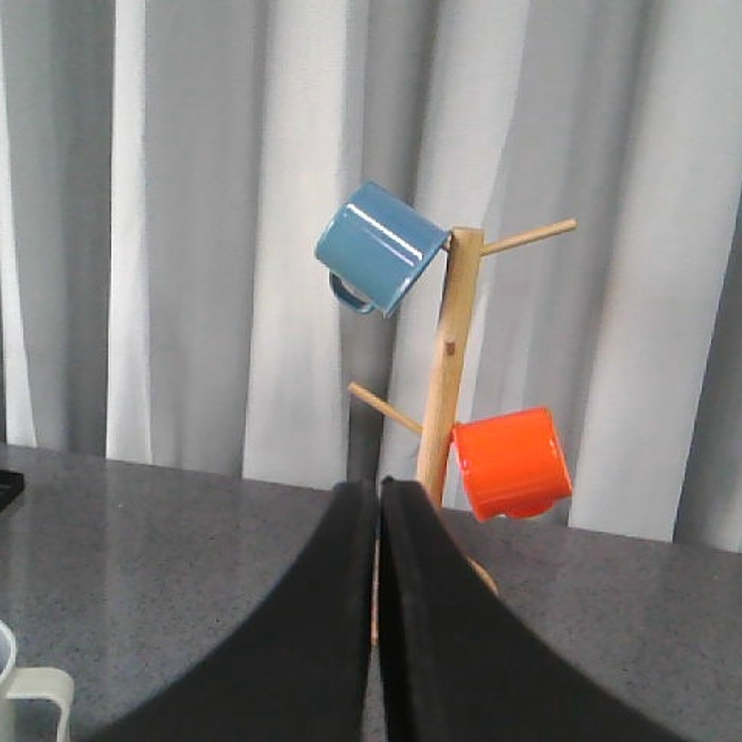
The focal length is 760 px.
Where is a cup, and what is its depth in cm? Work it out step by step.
Location: (374, 248)
Endpoints: (332, 221), (415, 281)
Size in the image = sqrt((415 - 332)^2 + (281 - 221)^2) = 102 px
Real size ≈ 6.7 cm
Depth = focal length * real size / size in the image = 760 * 6.7 / 102 = 49.9 cm
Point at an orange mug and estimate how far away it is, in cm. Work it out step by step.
Location: (512, 462)
Endpoints: (462, 477), (564, 455)
Size in the image = sqrt((564 - 462)^2 + (477 - 455)^2) = 104 px
Real size ≈ 6.9 cm
Depth = focal length * real size / size in the image = 760 * 6.9 / 104 = 50.4 cm
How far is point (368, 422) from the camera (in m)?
0.73
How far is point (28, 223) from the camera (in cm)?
68.6
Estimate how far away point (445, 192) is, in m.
0.64
